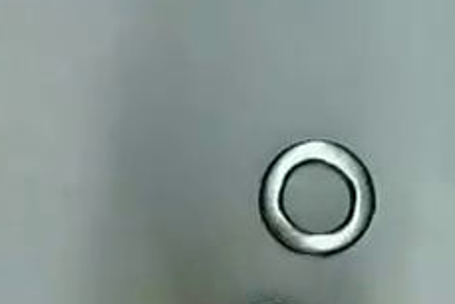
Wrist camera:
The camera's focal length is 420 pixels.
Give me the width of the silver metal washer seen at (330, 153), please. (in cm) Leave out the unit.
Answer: 3.5
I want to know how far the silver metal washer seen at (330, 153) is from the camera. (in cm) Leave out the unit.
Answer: 12.9
